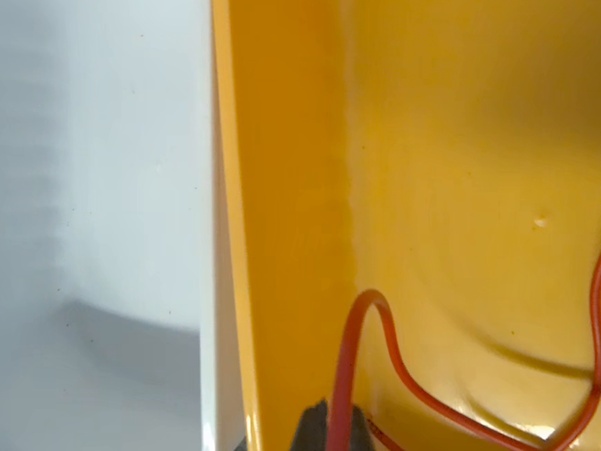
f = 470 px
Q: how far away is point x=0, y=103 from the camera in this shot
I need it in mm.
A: 233
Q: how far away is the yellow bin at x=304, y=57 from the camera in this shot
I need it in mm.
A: 153
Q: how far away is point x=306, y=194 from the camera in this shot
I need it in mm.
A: 159
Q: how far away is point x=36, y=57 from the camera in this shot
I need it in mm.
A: 242
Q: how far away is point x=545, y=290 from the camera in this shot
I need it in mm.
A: 155
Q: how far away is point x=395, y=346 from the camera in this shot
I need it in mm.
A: 183
